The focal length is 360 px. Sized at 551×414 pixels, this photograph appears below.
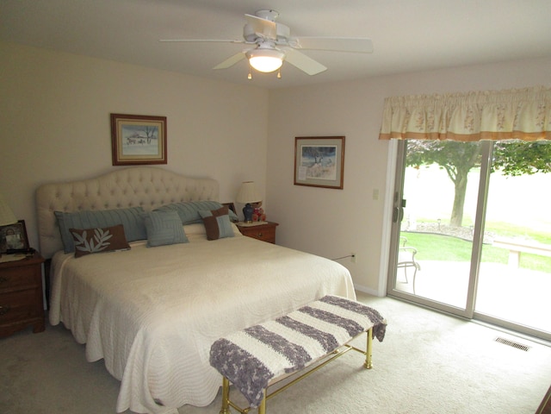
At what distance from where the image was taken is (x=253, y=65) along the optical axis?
2.27 m

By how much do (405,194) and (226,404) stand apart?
281cm

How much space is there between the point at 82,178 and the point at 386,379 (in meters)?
3.25

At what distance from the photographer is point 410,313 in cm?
368

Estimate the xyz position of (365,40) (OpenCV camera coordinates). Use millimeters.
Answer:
(489, -901, 1962)

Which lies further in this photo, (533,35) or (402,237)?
(402,237)

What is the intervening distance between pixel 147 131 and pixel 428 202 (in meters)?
3.12

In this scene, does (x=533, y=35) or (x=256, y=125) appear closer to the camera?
(x=533, y=35)

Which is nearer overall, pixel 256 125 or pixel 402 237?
pixel 402 237

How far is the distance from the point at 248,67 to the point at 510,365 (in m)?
3.49

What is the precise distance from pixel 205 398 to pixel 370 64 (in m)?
3.05

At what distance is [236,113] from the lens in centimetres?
473

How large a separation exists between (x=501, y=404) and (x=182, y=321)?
83.4 inches

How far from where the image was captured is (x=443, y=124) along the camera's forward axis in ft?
11.2

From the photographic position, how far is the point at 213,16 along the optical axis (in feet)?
7.52

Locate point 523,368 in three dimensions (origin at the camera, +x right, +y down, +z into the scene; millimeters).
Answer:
(1888, 1231, 2754)

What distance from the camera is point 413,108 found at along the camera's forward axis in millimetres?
3615

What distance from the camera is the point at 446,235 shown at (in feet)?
12.3

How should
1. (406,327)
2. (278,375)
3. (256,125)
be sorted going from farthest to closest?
1. (256,125)
2. (406,327)
3. (278,375)

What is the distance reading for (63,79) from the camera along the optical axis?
3350 millimetres

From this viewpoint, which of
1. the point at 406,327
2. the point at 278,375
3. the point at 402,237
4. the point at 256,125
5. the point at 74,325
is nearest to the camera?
the point at 278,375

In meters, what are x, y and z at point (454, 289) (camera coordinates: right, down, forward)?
(1.86, 0.86, 3.76)

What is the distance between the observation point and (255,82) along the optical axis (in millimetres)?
4480
